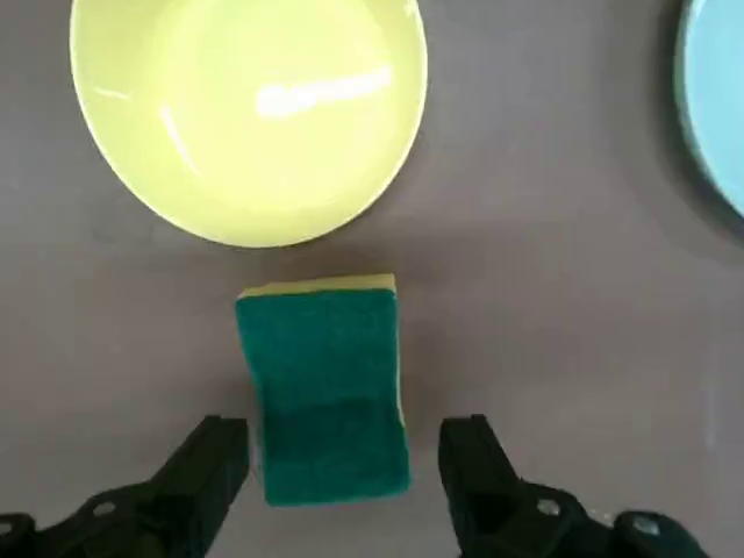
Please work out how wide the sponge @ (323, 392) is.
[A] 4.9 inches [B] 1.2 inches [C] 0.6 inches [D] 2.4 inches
[D] 2.4 inches

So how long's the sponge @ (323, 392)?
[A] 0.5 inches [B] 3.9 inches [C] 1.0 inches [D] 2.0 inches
[B] 3.9 inches

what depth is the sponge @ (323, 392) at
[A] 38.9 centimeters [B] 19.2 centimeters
[B] 19.2 centimeters

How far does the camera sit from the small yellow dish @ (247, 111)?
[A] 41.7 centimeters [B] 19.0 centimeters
[B] 19.0 centimeters

